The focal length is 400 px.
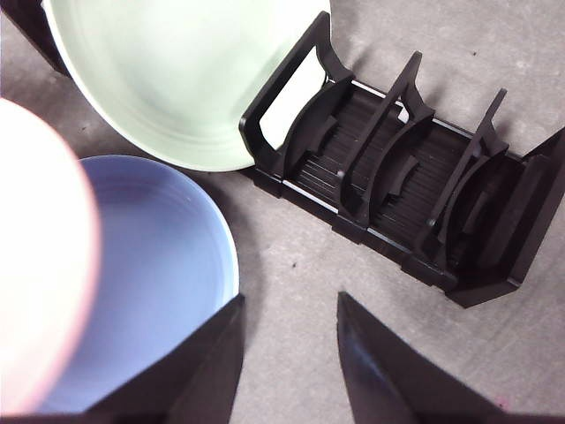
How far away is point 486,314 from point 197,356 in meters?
0.245

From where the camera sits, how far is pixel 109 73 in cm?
23.3

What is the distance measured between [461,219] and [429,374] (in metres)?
0.224

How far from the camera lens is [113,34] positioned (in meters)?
0.238

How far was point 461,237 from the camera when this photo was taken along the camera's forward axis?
0.913ft

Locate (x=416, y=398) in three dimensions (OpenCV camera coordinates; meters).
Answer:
(0.022, 0.032, 0.069)

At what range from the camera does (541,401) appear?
0.251 meters

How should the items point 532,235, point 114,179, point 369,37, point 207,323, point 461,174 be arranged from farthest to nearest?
point 369,37, point 114,179, point 461,174, point 532,235, point 207,323

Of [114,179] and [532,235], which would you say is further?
[114,179]

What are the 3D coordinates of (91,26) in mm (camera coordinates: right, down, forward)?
(-112, -105, 226)

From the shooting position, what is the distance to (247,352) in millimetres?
273

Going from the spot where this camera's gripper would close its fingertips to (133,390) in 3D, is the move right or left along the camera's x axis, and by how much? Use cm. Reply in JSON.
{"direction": "left", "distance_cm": 2.9}

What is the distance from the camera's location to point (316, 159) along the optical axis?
12.38 inches

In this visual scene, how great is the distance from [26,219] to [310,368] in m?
0.194

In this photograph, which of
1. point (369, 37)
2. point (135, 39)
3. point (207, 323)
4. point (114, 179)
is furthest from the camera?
point (369, 37)

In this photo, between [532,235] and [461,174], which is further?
[461,174]

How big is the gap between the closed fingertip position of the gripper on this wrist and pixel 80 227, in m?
0.146

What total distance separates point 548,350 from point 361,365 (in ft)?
0.774

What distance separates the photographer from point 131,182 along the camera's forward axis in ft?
1.008

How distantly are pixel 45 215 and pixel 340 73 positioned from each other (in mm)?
224

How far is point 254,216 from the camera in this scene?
0.307 meters

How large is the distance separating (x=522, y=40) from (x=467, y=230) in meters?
0.193

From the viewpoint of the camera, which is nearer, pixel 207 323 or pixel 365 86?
pixel 207 323

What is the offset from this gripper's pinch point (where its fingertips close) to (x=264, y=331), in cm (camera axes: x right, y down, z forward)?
(-1.8, 5.4, 15.3)

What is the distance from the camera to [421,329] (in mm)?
271

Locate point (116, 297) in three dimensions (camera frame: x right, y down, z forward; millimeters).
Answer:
(-124, 62, 288)

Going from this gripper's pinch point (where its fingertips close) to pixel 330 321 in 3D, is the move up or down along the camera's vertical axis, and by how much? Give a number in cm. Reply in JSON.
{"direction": "down", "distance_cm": 4.8}
